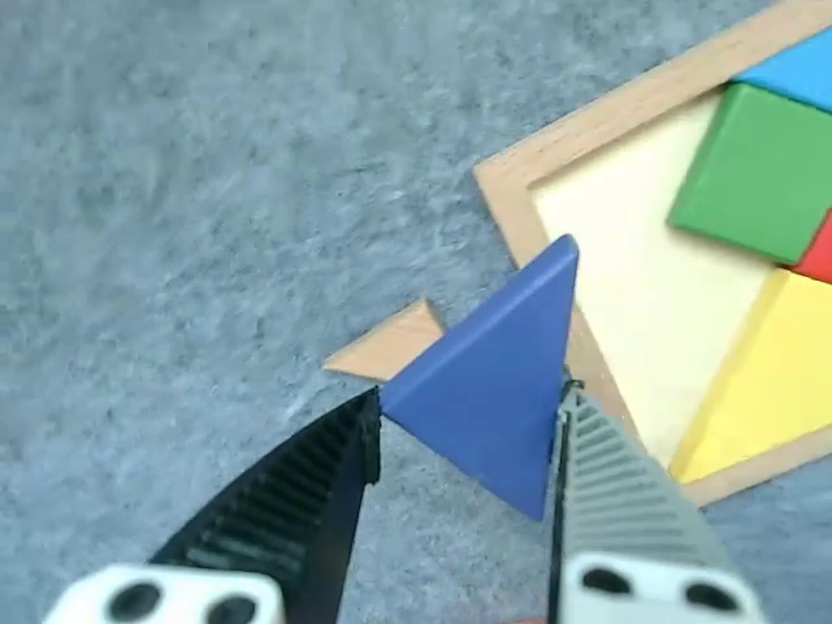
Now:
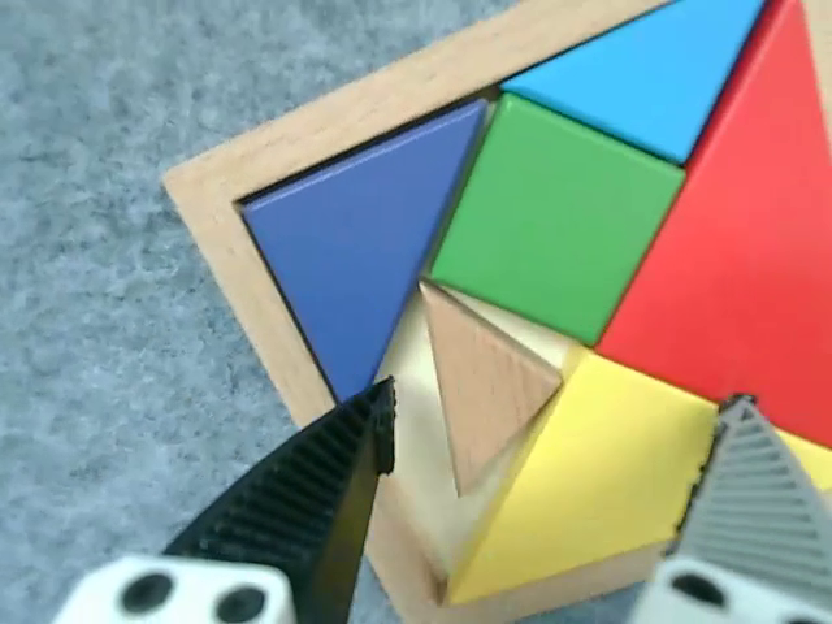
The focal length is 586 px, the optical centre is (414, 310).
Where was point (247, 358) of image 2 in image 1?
hidden
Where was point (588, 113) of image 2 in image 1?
[801, 96]
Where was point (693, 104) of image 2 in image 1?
out of view
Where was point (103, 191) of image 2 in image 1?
[413, 189]
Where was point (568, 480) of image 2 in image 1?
[778, 380]
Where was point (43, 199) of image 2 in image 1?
[367, 200]
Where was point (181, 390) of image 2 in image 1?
hidden
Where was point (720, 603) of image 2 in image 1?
on the gripper
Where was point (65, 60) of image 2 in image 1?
[394, 91]
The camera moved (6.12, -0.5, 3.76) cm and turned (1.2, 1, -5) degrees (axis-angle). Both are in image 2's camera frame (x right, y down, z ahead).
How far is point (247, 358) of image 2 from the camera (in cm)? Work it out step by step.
Match in image 1: hidden, so can't triangulate
Depth: about 12.8 cm
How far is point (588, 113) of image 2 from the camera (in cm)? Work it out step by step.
Match in image 1: (801, 96)
Lens distortion: small
Corrected for the turn = (801, 96) rotated by (-1.2, -1, 5) degrees = (800, 146)
Parallax in x = 800 - 588 = 212 px
Pixels from centre = 800 - 414 = 386 px
Depth = (focal length * move right - pixels from centre * move ahead) / parallax = (586 * 6.12 - 386 * 3.76) / 212 = (3586.32 - 1451.36) / 212 = 2134.96 / 212 = 10.1 cm
